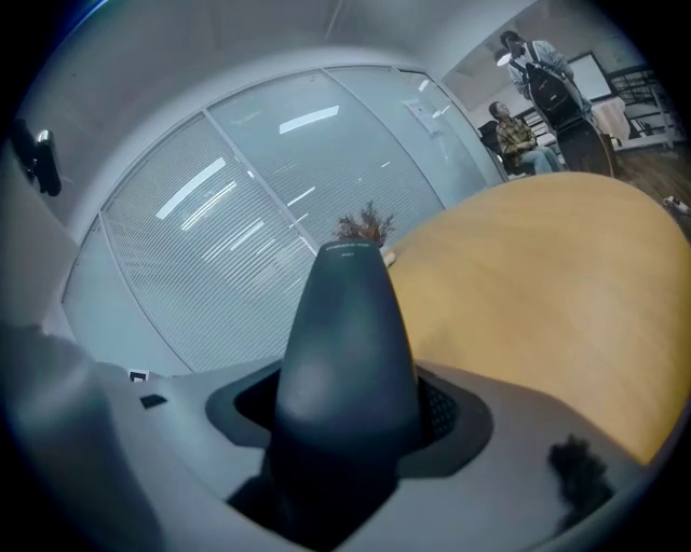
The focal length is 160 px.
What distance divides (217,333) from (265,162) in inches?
27.30

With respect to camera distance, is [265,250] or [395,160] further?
[395,160]

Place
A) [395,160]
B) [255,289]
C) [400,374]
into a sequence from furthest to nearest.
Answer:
1. [395,160]
2. [255,289]
3. [400,374]

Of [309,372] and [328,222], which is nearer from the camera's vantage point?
[309,372]

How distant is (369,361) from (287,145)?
817 millimetres

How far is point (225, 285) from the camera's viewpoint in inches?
20.33

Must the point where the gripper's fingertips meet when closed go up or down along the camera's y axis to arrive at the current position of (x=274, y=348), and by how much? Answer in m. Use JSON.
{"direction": "down", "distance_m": 0.244}

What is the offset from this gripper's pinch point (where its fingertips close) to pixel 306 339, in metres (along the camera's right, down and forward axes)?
(-0.013, -0.021, -0.031)

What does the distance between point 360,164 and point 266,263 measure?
2.068ft

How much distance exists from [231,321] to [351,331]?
640mm

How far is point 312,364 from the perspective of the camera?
0.067 metres

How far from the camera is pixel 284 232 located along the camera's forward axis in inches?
23.35

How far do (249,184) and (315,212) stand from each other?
28.5 cm

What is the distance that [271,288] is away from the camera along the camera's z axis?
0.586 metres

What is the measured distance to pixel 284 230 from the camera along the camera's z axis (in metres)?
0.593

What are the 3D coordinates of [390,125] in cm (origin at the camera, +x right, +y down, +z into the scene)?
(26.6, -90.4, 76.9)

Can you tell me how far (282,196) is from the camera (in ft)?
1.903

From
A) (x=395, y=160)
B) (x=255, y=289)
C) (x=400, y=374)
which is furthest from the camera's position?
(x=395, y=160)

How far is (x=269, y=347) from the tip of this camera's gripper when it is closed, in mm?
603

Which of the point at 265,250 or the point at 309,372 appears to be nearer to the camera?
the point at 309,372

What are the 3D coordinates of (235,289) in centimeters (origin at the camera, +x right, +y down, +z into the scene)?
(-40.7, 5.7, 53.3)

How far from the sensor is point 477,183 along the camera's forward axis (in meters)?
0.979

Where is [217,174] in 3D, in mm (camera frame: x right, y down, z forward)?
(-496, -386, 472)

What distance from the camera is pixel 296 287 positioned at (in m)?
0.622

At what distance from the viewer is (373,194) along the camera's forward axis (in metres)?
0.732

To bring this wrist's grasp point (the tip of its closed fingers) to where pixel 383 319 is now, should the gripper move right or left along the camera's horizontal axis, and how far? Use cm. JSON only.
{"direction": "right", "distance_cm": 2.6}

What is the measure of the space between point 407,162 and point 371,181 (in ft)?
1.102
